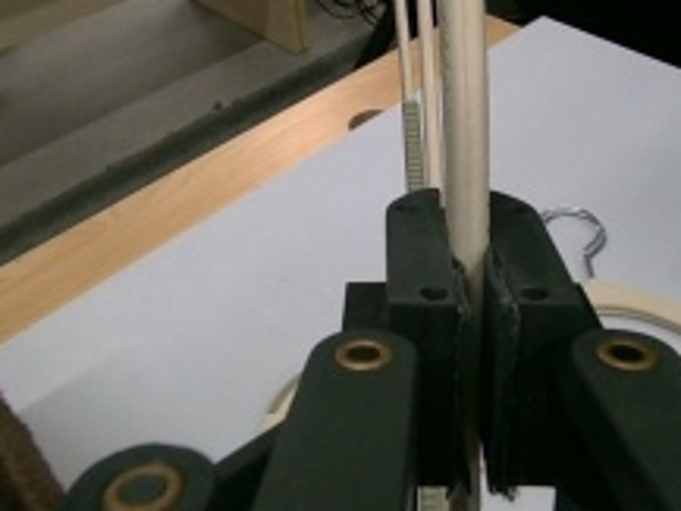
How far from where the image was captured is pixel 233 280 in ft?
1.622

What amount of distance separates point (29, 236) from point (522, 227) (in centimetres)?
151.7

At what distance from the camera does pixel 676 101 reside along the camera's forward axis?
0.599 meters

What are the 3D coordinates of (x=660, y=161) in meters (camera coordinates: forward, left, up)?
(0.544, -0.267, 0.078)

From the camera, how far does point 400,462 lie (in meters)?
0.057

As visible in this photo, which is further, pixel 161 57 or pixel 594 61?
pixel 161 57

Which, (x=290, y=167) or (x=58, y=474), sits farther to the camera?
(x=290, y=167)

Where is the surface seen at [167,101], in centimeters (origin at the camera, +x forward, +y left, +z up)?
(176.5, 44.4, 40.1)

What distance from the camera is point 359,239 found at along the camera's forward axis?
0.511m

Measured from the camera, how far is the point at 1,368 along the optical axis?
0.461 m

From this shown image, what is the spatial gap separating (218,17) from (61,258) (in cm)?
169.3

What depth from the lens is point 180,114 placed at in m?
1.714

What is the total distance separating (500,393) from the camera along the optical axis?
0.081 meters

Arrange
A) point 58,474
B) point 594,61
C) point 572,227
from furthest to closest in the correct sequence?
point 594,61 → point 572,227 → point 58,474

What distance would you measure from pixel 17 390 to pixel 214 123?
1299 mm

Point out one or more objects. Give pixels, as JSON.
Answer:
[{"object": "hanger", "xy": [459, 17]}]

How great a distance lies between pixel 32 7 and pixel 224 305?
3.866ft

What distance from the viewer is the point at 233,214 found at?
54.1 cm
